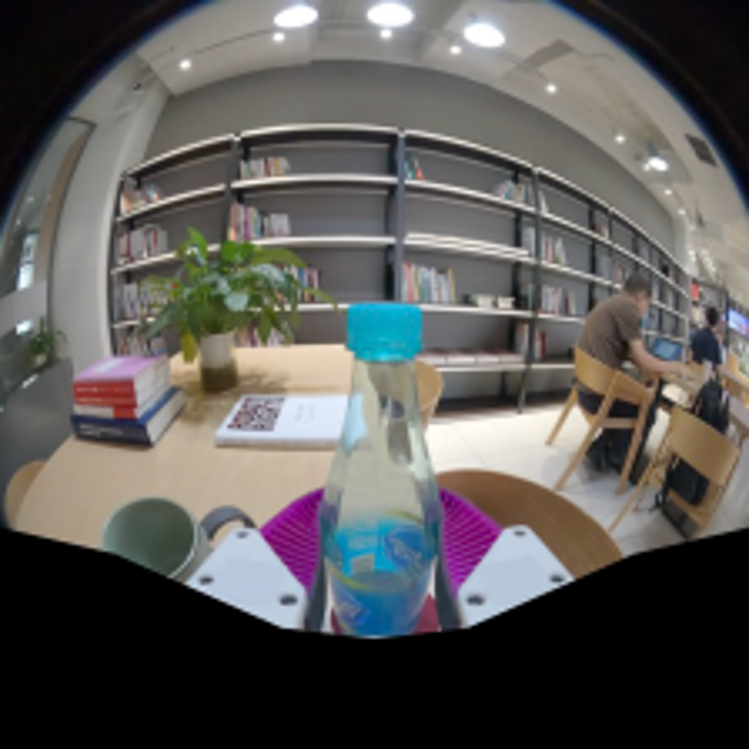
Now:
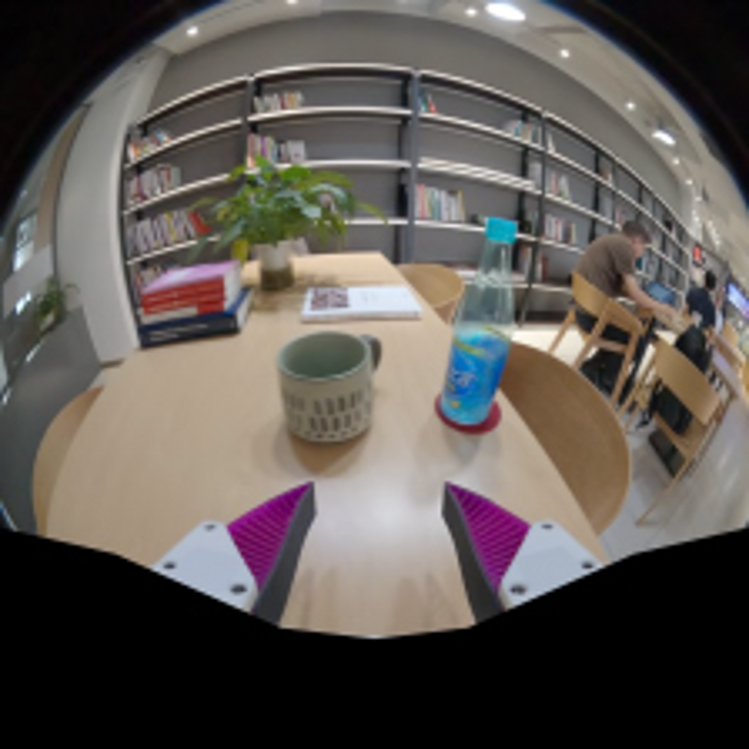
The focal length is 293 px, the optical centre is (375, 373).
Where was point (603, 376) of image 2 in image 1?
[610, 454]
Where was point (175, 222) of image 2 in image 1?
[159, 291]
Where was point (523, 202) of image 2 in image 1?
[518, 274]
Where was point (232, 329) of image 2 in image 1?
[144, 441]
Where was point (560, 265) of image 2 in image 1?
[559, 340]
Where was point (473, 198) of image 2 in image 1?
[464, 276]
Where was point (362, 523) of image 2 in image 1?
out of view
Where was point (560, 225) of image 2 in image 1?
[557, 295]
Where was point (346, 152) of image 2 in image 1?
[331, 228]
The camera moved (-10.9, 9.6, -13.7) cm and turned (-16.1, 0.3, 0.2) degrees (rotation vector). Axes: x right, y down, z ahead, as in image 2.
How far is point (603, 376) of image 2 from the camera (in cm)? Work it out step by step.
In image 1: (610, 454)
Lens distortion: too large to triangulate
Estimated depth ~ 156.8 cm
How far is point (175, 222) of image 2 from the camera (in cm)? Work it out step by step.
In image 1: (159, 291)
Lens distortion: too large to triangulate
Estimated depth ~ 147.6 cm
